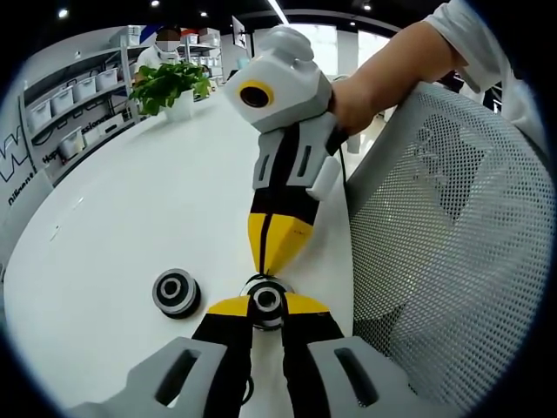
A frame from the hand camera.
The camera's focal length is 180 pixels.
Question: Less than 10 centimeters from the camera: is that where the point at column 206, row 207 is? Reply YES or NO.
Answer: NO

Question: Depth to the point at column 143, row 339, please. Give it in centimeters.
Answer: about 10.1 centimeters

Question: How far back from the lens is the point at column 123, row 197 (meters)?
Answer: about 0.256 meters

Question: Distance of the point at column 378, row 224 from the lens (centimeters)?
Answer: about 19.2 centimeters

